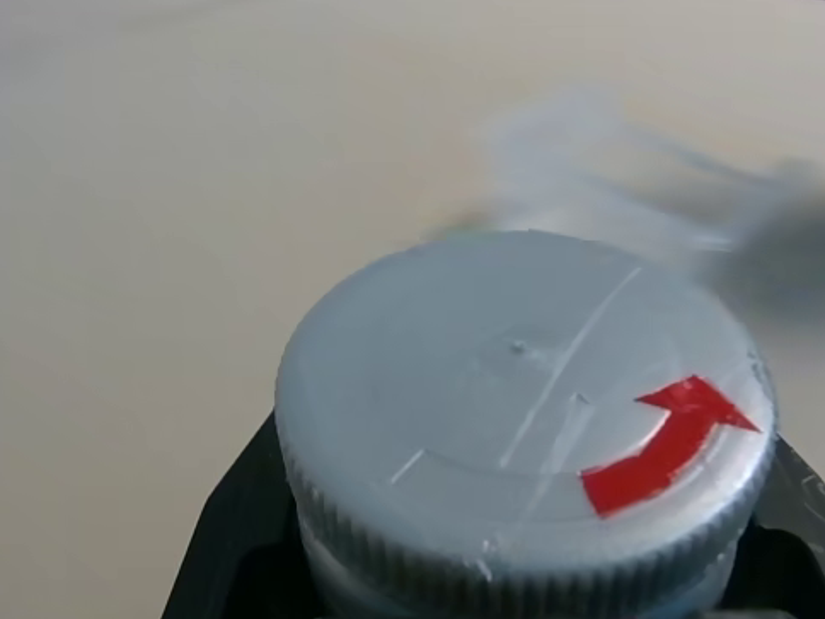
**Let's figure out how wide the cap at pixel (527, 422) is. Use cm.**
5.6 centimetres

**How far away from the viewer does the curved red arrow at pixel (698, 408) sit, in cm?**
7.4 centimetres

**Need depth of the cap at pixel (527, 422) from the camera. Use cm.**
7.3 centimetres

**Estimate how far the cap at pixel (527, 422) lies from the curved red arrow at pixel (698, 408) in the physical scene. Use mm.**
19 millimetres

